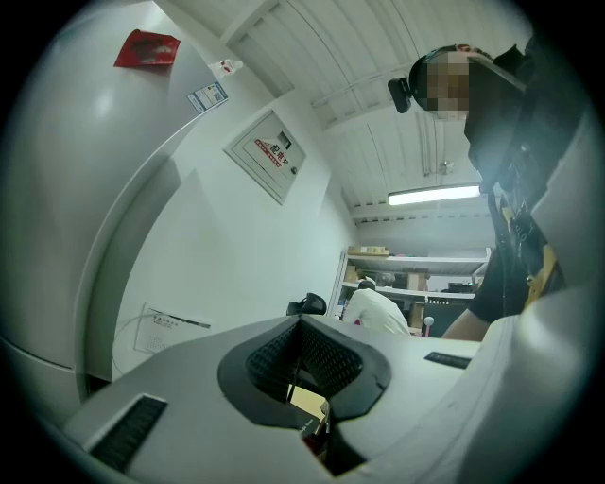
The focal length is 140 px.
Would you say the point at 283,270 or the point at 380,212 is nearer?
the point at 283,270

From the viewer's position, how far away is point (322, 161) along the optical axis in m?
1.358

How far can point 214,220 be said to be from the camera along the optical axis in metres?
0.594

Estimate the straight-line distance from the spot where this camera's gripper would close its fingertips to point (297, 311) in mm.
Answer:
1042

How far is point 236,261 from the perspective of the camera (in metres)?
0.688

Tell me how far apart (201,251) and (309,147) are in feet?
3.969

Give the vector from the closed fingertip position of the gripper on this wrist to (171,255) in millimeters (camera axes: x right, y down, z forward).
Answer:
(-533, 1, 342)

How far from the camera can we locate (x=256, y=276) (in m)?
0.783

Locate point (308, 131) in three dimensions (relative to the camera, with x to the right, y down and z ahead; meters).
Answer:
(0.057, -1.051, 1.159)

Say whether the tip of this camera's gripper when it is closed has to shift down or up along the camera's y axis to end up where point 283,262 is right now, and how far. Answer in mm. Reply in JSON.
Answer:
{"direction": "down", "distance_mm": 82}

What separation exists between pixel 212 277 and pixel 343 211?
2.201m

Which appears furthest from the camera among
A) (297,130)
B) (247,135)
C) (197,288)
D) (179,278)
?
(297,130)

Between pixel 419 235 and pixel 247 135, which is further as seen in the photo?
pixel 419 235

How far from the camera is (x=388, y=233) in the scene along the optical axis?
2.630m

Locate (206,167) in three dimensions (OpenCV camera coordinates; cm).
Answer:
(-44.5, -34.6, 54.5)

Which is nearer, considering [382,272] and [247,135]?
[247,135]

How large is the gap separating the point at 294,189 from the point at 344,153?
126.0 centimetres

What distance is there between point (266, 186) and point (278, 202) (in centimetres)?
13.1

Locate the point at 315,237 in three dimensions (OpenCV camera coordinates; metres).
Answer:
(0.145, -0.051, 1.630)

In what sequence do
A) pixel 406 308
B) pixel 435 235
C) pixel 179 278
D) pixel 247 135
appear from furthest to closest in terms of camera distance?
pixel 435 235 → pixel 406 308 → pixel 247 135 → pixel 179 278

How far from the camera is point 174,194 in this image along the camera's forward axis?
45.0cm

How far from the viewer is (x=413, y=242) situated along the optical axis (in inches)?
93.90

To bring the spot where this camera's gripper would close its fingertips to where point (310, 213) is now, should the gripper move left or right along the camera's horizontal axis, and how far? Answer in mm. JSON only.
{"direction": "right", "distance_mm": 58}

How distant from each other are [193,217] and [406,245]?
3260 mm

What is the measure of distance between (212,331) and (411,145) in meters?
2.501

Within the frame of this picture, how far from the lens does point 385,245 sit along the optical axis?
276.3 cm

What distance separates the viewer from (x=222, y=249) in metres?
0.629
